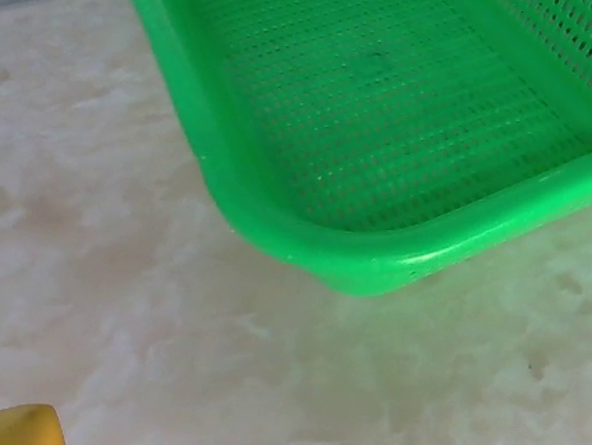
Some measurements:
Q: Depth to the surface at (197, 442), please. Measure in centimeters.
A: about 23.9 cm
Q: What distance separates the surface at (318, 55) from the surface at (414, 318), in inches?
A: about 7.9 in
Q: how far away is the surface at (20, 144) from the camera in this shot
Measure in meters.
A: about 0.354 m
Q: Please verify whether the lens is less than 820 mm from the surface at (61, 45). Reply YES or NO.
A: YES
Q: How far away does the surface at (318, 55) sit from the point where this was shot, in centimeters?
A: about 37.4 cm
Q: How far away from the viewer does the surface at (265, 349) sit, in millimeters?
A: about 260 mm
